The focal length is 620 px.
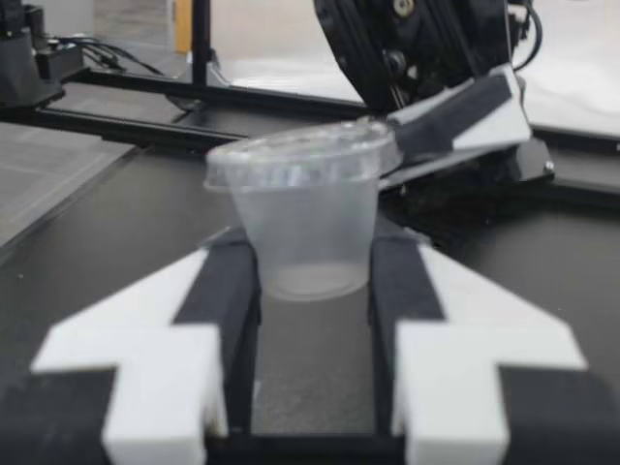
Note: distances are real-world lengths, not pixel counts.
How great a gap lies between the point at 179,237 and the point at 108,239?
2.08 inches

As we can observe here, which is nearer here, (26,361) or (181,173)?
(26,361)

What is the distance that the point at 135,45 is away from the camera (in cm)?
433.0

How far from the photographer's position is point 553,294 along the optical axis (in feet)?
1.438

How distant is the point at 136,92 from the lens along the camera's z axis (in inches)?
32.76

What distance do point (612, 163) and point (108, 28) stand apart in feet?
15.162

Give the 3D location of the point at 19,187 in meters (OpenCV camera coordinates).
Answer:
(-1.059, -0.199, 2.274)

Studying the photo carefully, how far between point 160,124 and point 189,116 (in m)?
0.091

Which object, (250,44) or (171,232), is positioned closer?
(171,232)

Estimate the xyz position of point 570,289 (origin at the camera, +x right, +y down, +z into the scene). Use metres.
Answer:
(0.191, 0.035, 0.448)

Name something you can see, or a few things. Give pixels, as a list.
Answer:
- cup [305,213]

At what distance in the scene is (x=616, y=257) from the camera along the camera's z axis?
49.7cm

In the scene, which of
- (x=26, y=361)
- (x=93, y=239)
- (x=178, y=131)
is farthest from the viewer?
(x=178, y=131)

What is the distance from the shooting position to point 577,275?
46.7cm

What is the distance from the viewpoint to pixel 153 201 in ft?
1.758

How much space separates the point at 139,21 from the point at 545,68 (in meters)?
4.679

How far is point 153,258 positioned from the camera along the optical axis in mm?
449

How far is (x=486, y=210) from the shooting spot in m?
0.557
